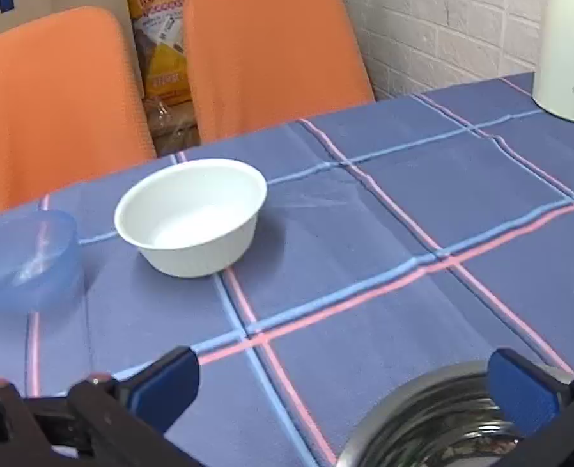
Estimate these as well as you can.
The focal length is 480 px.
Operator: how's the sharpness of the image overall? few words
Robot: A bit soft, slightly blurry
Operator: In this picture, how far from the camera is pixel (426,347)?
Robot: Maybe 27.1 cm.
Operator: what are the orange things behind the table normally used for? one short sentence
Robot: They're chairs, used for sitting on.
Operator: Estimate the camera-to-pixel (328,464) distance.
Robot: Estimated at 22.0 cm.
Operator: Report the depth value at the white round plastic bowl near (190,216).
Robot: The white round plastic bowl near (190,216) sits about 39.3 cm away.
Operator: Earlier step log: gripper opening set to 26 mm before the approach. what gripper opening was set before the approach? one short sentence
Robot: The gripper opening was set to 26 mm.
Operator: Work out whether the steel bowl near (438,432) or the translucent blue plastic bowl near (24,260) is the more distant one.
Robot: Farther: the translucent blue plastic bowl
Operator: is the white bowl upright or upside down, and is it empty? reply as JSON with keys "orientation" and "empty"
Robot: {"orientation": "upright", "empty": true}
